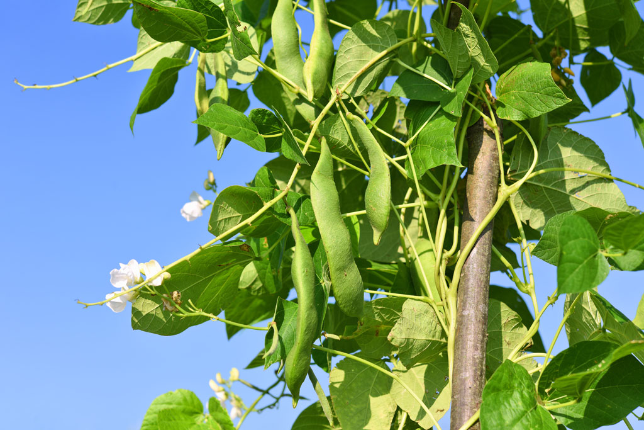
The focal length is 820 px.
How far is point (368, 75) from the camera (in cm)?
63.8
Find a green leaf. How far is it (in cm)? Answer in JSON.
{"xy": [195, 288], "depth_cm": 65.1}
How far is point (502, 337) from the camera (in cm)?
63.1
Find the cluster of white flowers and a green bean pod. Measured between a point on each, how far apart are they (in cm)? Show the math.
Cluster of white flowers: pixel (131, 280), depth ≈ 59.7 cm
Green bean pod: pixel (303, 314), depth ≈ 51.9 cm
Offset in the image plane ≈ 12.8 cm
Depth offset = 59.7 − 51.9 = 7.8 cm
Distance = √(offset in the image plane² + depth offset²) = √(12.8² + 7.8²) = 15.0 cm
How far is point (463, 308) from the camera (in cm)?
59.1
